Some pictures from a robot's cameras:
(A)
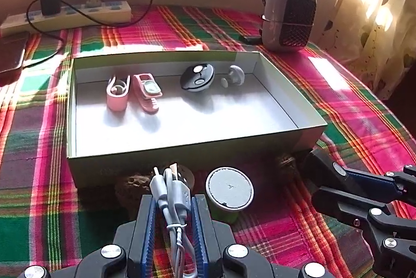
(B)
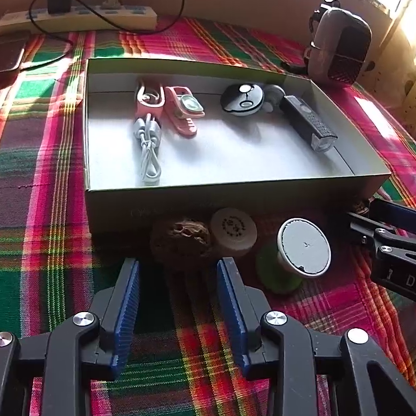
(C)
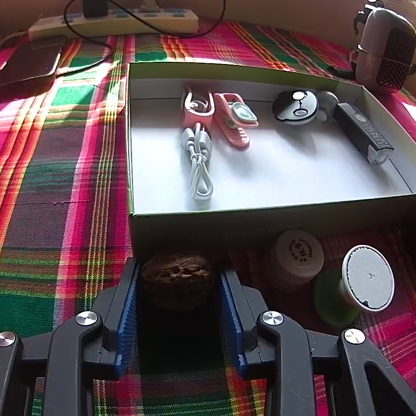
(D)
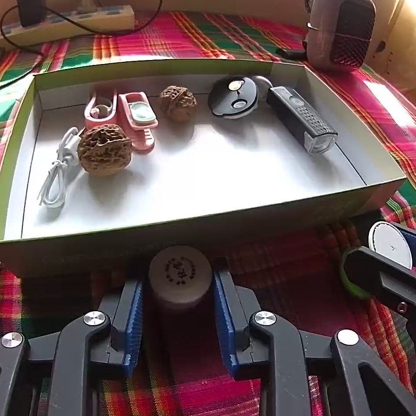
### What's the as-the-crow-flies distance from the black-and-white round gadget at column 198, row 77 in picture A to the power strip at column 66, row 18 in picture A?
About 28.6 centimetres, straight-line.

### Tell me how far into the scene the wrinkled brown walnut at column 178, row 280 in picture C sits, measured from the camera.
It's about 10.2 centimetres away.

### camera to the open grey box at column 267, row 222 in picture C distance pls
Somewhere near 12.0 centimetres.

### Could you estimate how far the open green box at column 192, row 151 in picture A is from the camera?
Looks like 18.6 centimetres.

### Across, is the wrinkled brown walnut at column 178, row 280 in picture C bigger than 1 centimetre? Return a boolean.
true

